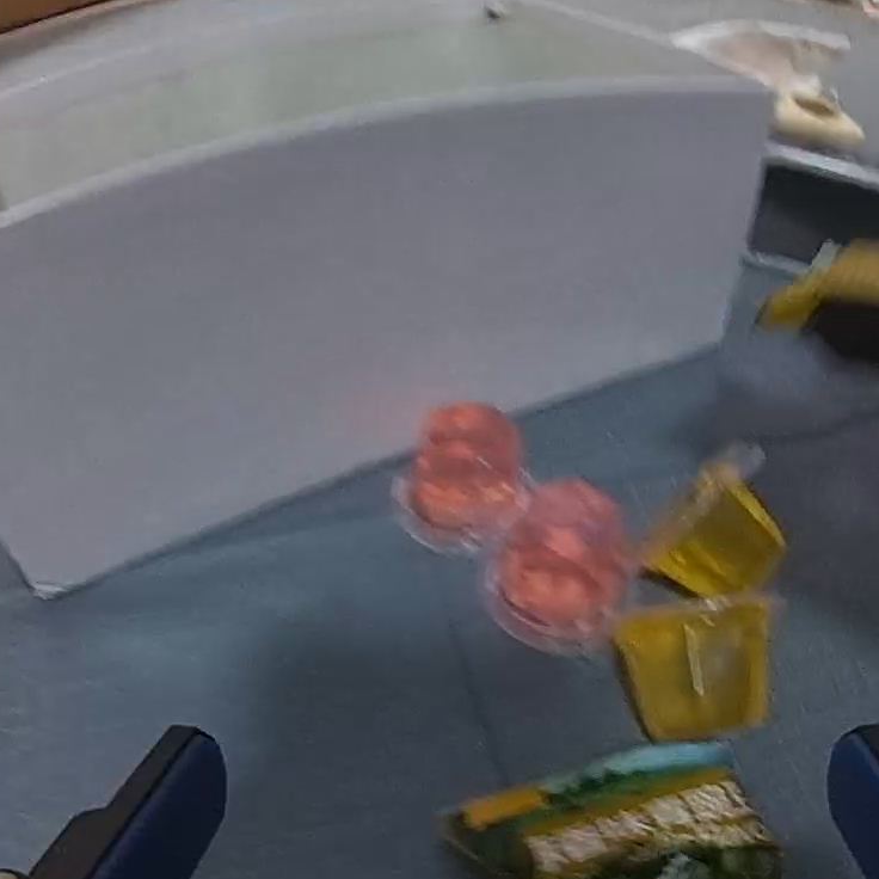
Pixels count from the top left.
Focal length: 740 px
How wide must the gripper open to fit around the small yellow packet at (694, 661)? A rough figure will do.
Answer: about 4 centimeters
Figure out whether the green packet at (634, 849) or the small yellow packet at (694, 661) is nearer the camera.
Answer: the green packet
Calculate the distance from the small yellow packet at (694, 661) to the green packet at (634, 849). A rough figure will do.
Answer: about 6 centimeters
